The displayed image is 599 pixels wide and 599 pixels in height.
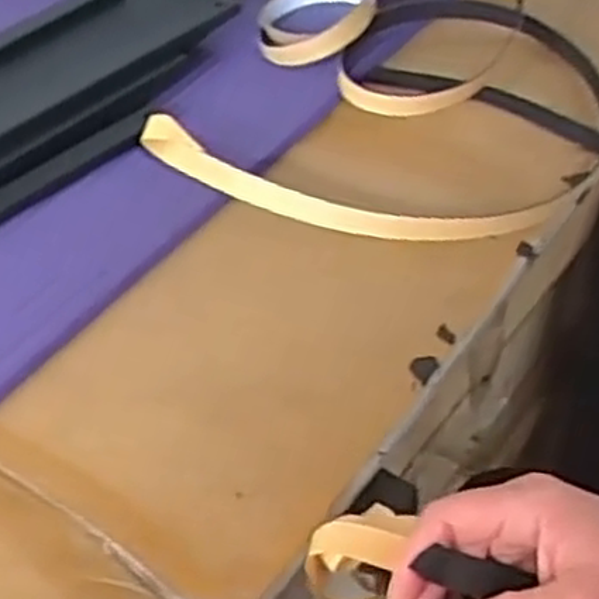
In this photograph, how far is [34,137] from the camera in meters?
0.59

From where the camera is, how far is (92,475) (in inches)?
16.88

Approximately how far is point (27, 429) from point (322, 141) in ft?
0.84

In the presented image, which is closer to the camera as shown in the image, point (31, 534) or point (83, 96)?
point (31, 534)

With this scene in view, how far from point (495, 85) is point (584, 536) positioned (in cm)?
32.9

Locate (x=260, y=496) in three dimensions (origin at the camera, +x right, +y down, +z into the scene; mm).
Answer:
(-17, 87, 432)

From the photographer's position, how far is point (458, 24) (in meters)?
0.67

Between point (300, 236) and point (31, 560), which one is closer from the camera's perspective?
point (31, 560)

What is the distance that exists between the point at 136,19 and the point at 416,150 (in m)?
0.24

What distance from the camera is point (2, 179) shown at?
1.860 feet

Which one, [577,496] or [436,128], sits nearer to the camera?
[577,496]

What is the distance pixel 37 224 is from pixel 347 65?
0.740 ft

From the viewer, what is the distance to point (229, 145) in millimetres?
604

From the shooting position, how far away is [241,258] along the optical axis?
53.6 cm

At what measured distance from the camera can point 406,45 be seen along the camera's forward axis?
26.30 inches

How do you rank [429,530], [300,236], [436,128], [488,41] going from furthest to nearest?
[488,41] → [436,128] → [300,236] → [429,530]

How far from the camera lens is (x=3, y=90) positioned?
631 mm

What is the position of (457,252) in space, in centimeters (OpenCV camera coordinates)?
(8.6, -2.6, 54.0)

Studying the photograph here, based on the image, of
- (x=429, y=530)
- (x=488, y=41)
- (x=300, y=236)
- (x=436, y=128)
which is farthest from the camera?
(x=488, y=41)

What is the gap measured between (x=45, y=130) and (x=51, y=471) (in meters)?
0.25

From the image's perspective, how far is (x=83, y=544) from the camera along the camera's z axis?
0.41 m

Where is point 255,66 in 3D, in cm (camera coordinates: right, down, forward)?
(-2.9, -15.7, 65.7)

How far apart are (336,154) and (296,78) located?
9.0cm
